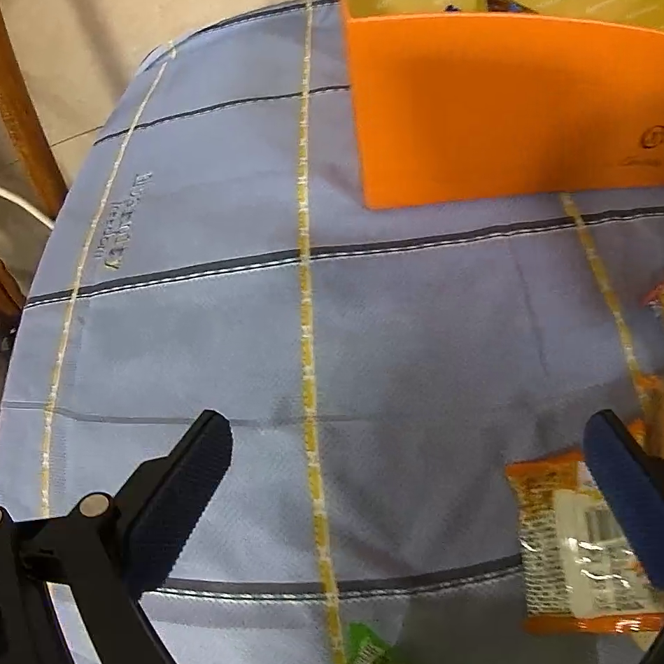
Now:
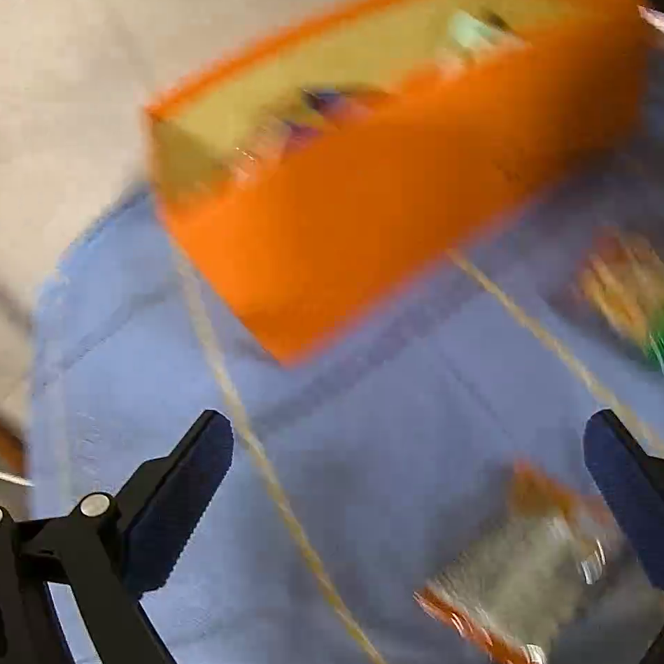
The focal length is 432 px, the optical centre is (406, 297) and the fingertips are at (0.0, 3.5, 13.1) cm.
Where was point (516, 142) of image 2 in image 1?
[663, 128]
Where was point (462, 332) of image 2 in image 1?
[546, 267]
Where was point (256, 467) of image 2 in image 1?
[298, 281]
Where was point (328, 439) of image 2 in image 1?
[380, 285]
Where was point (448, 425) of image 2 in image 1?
[497, 338]
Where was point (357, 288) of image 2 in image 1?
[465, 175]
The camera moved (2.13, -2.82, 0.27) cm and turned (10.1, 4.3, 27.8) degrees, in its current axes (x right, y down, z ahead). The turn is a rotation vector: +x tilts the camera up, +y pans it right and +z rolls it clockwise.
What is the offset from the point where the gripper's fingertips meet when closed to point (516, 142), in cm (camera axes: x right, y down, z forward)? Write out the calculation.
Match in image 1: (663, 128)
Lens distortion: too large to triangulate
Estimated depth ≈ 23.5 cm
Right of the camera ≈ 6.4 cm
Down from the camera ≈ -9.1 cm
Offset = (right, down, depth) - fingertips = (6.4, -9.1, 23.5) - (0.0, 3.5, 13.1) = (6.4, -12.6, 10.4) cm
Between the fingers? no
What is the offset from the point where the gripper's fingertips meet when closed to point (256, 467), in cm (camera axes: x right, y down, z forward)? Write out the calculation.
Match in image 1: (298, 281)
Lens distortion: too large to triangulate
Estimated depth ≈ 21.4 cm
Right of the camera ≈ -8.2 cm
Down from the camera ≈ 9.3 cm
Offset = (right, down, depth) - fingertips = (-8.2, 9.3, 21.4) - (0.0, 3.5, 13.1) = (-8.2, 5.8, 8.3) cm
Between the fingers? no
